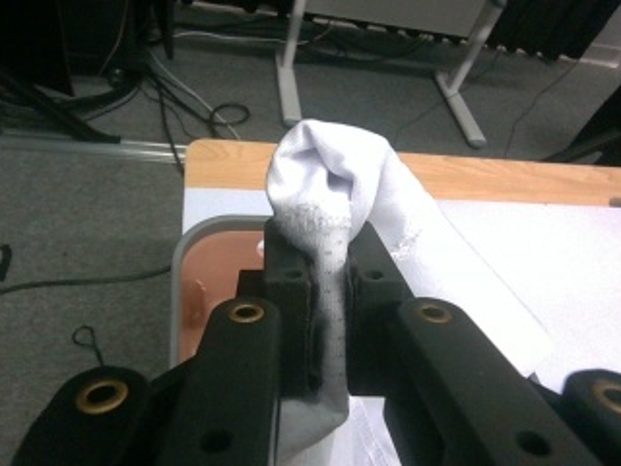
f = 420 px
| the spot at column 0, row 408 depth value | 0.78 m |
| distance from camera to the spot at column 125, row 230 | 1.10 m |
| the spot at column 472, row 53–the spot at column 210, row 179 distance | 1.65 m |
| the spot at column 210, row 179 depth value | 0.43 m |
